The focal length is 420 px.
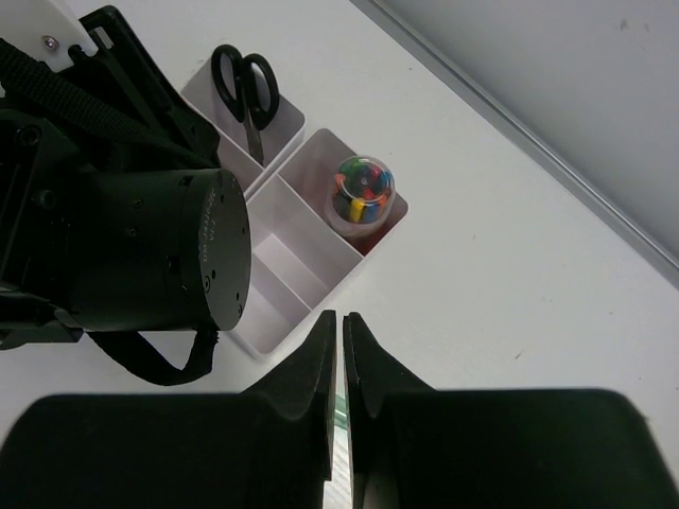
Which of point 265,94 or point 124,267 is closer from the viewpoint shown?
point 124,267

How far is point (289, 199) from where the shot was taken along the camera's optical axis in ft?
1.073

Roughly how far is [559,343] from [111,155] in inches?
17.56

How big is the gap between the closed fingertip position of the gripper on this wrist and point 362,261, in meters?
0.158

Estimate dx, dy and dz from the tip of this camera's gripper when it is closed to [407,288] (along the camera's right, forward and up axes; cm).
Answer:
(6.5, 28.0, -0.9)

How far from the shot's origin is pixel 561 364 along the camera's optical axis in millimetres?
435

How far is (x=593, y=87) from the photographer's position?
1.576 ft

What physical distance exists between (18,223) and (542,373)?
44.8cm

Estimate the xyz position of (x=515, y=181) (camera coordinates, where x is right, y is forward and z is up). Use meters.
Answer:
(0.202, 0.500, 0.094)

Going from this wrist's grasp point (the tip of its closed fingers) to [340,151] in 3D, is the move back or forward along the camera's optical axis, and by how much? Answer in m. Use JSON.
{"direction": "forward", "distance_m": 0.169}

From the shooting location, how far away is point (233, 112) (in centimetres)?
34.6

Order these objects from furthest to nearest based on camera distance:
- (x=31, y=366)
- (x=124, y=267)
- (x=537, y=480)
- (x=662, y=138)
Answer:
(x=662, y=138)
(x=31, y=366)
(x=124, y=267)
(x=537, y=480)

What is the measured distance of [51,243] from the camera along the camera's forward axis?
4.65 inches

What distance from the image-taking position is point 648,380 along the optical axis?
1.472 feet

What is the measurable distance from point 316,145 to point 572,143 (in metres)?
0.389

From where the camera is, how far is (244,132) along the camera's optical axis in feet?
1.182

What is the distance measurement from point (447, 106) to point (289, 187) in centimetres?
29.9

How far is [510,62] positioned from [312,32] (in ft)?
0.830

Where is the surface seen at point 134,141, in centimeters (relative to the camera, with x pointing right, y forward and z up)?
(-7.4, 14.4, 4.1)

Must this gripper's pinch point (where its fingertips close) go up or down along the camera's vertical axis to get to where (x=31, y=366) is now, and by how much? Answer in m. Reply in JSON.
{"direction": "down", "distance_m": 0.066}

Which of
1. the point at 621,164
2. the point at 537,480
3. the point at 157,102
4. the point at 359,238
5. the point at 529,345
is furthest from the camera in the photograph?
the point at 621,164

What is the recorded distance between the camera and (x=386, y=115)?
0.496m

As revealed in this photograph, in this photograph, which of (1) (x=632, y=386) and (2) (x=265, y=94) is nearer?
(2) (x=265, y=94)

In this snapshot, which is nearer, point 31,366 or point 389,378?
point 389,378

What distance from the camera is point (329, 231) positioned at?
312 mm

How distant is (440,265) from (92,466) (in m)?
0.431

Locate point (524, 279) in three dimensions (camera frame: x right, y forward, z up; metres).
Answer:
(0.196, 0.459, -0.022)
